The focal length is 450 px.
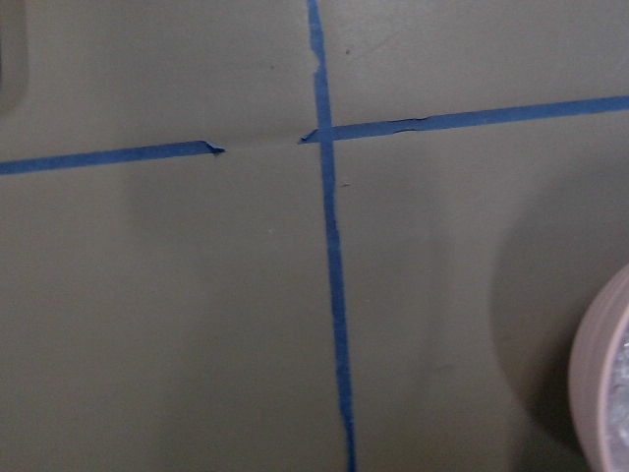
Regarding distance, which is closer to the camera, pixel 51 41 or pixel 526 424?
pixel 526 424

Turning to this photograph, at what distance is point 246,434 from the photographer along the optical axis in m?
0.32

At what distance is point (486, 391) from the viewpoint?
31.1 cm

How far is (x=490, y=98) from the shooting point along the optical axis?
0.32 meters

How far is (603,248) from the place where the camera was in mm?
313

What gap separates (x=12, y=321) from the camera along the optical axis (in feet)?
1.07

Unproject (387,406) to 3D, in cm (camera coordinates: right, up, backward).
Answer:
(5.0, -11.9, -31.5)

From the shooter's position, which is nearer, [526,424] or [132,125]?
[526,424]

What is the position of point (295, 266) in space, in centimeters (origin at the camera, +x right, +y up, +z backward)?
(-1.4, -2.3, -32.1)

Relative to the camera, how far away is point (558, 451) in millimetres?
304

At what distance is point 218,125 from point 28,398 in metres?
0.24

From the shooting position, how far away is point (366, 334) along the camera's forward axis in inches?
12.50

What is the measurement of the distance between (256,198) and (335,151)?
6.5 cm

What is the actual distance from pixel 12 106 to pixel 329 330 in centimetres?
28.4

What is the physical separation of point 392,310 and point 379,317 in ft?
0.03

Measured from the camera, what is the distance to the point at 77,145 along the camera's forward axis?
1.082 feet

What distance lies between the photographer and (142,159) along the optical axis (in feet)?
1.07

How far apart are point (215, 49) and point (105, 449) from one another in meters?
0.30

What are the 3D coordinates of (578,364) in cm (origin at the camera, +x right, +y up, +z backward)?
(14.3, -7.1, -24.7)

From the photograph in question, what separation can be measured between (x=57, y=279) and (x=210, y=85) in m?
0.18
